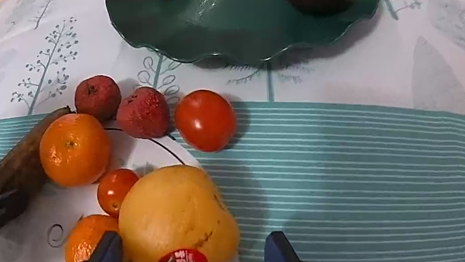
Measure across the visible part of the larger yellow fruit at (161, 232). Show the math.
Physical size ≈ 4.8 cm
Endpoints: (126, 253), (221, 199)
Apparent size = √((221 - 126)² + (253 - 199)²) = 109 px
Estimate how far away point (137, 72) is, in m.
0.204
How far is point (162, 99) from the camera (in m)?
0.163
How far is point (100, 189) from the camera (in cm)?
14.8
